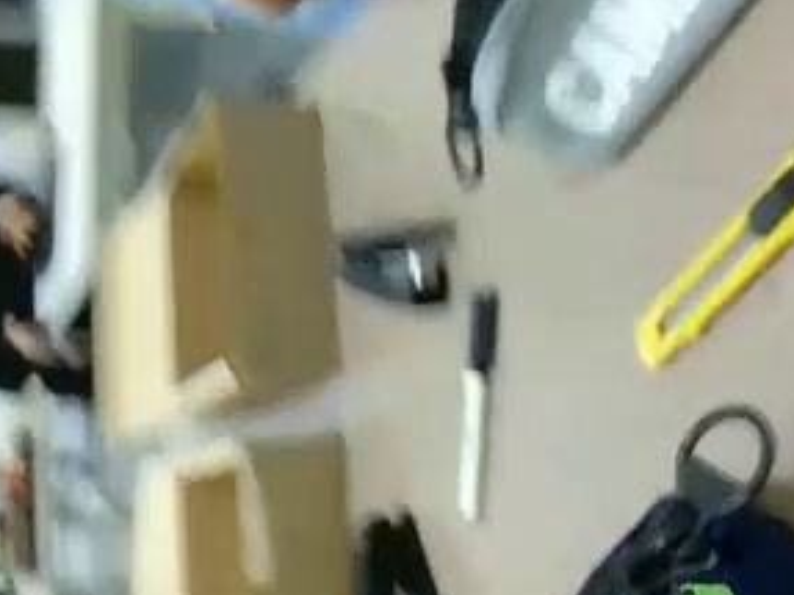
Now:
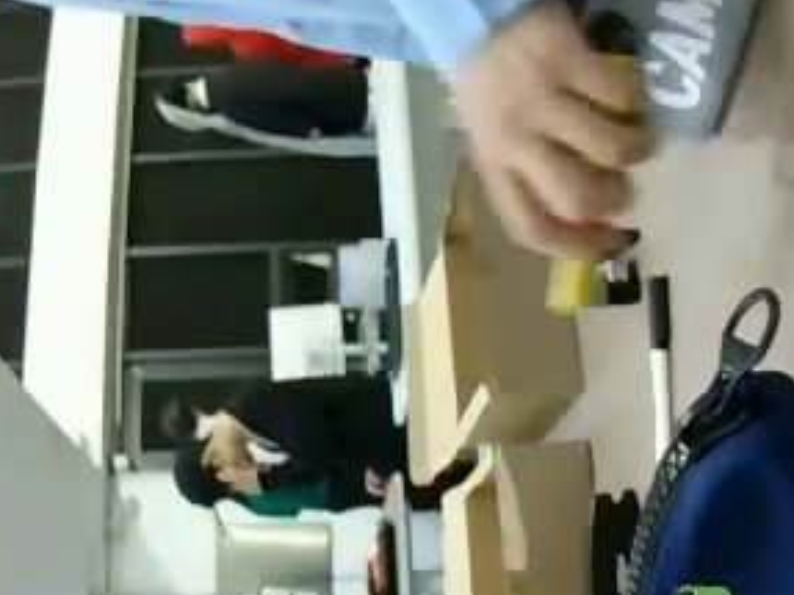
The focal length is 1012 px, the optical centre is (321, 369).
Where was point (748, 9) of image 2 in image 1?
[708, 37]
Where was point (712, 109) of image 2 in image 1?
[622, 135]
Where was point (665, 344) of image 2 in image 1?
[484, 367]
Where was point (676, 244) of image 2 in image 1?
[526, 266]
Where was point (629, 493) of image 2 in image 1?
[408, 518]
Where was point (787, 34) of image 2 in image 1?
[760, 78]
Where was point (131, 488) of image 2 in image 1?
out of view
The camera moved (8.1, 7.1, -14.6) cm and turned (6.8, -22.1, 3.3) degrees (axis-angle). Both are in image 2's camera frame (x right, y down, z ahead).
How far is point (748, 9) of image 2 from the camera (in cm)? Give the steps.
In image 1: (708, 37)
Lens distortion: too large to triangulate
Depth by eye ≈ 46.7 cm
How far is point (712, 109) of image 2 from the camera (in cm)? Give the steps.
In image 1: (622, 135)
Lens distortion: too large to triangulate
Depth by eye ≈ 52.1 cm
